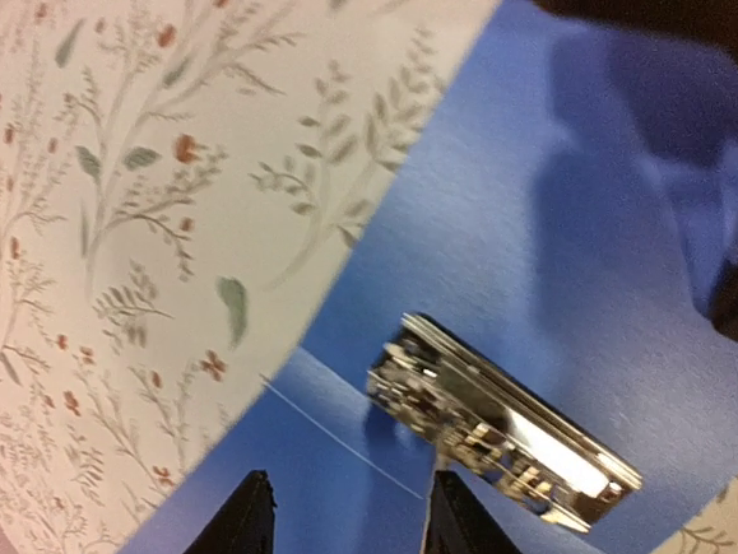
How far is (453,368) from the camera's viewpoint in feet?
0.430

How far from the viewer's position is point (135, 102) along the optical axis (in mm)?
161

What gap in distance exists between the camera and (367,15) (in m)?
0.125

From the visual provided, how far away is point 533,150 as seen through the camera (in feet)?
0.380

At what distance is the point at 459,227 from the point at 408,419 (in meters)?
0.063

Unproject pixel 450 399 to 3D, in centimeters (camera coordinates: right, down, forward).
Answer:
(2.6, 3.8, 13.1)

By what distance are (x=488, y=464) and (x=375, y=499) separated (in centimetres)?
4.6

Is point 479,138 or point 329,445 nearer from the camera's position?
point 479,138

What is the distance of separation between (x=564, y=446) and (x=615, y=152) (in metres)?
0.091

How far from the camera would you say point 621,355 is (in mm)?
115

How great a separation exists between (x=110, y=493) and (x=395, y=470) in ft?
0.651

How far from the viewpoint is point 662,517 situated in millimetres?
116

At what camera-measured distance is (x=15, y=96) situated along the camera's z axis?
196mm

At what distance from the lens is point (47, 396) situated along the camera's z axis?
22.2cm

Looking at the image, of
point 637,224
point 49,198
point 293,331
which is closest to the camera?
point 637,224

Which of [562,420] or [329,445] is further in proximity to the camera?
[329,445]

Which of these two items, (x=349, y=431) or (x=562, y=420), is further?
(x=349, y=431)

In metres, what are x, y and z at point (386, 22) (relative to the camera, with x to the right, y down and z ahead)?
(0.006, -0.082, 0.124)

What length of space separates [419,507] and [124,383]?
0.151 meters

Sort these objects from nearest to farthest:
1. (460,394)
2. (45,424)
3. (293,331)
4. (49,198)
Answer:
(460,394)
(293,331)
(49,198)
(45,424)

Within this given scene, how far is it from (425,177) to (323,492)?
0.122m

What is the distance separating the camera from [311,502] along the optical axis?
0.157 meters

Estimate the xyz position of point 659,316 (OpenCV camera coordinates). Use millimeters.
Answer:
(87, 12, 110)
